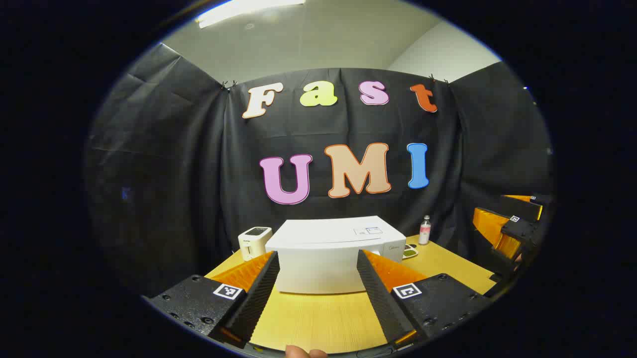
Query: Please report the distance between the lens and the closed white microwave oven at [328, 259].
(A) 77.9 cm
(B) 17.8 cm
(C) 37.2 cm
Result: C
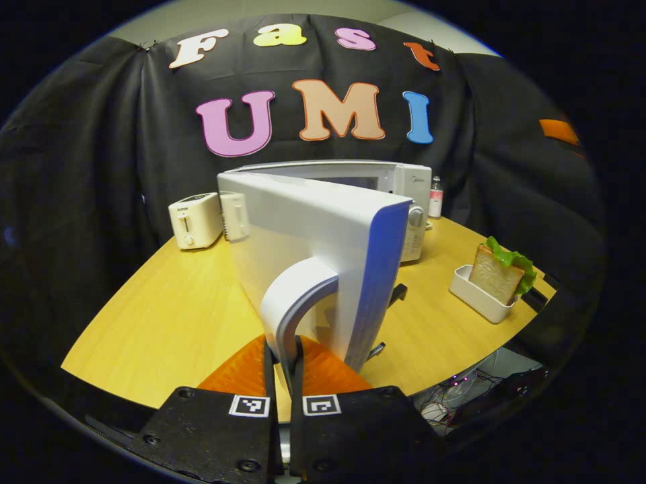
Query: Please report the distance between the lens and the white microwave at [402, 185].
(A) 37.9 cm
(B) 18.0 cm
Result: A
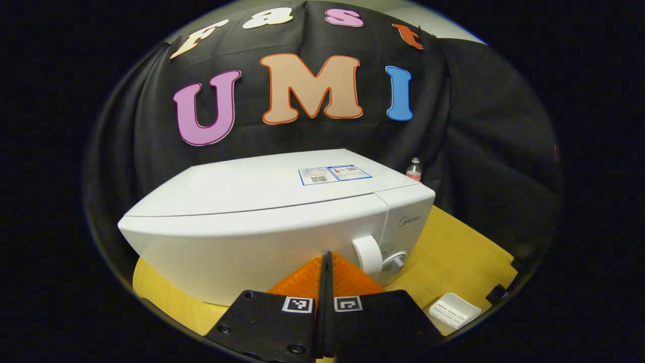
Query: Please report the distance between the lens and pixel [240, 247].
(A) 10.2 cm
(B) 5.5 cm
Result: A
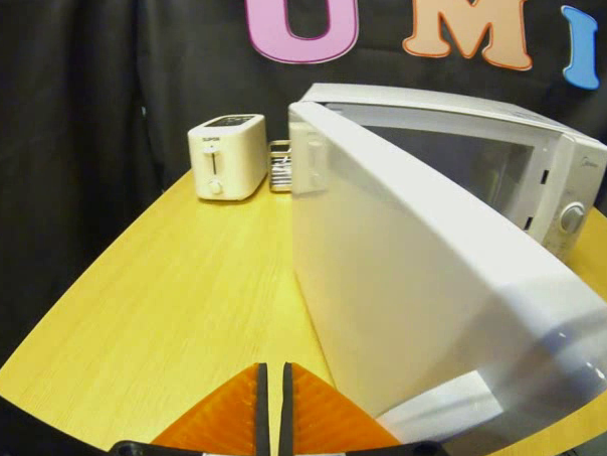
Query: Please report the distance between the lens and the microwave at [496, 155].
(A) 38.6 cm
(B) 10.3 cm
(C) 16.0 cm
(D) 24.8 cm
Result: A
